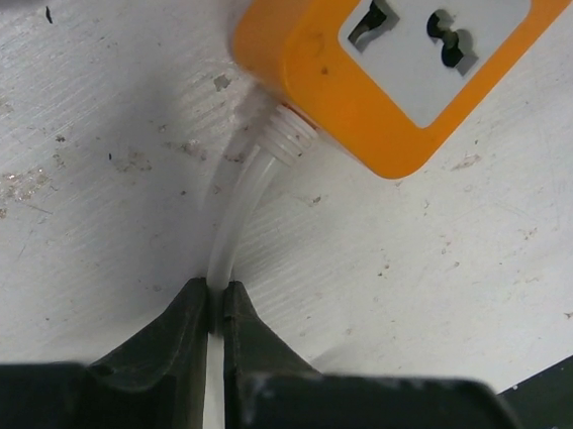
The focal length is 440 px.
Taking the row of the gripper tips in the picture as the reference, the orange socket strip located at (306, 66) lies above it.
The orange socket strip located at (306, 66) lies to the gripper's right.
